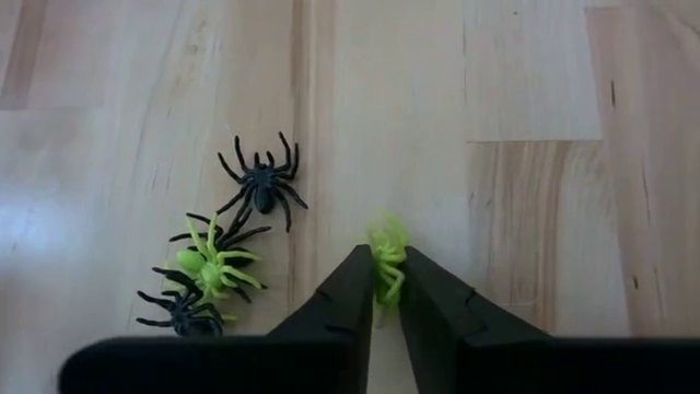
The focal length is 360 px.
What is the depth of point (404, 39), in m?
0.123
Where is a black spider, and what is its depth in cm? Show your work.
Location: (193, 324)
Endpoints: (174, 329), (189, 278)
Size in the image = sqrt((189 - 174)^2 + (329 - 278)^2) = 53 px
Actual size ≈ 1.6 cm
Distance = focal length * actual size / size in the image = 360 * 1.6 / 53 = 10.9 cm
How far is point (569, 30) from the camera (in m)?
0.117
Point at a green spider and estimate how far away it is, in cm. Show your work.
Location: (200, 262)
Endpoints: (212, 217), (224, 297)
Size in the image = sqrt((224 - 212)^2 + (297 - 217)^2) = 81 px
Actual size ≈ 2.5 cm
Distance = focal length * actual size / size in the image = 360 * 2.5 / 81 = 11.1 cm
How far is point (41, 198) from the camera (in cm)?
12.5
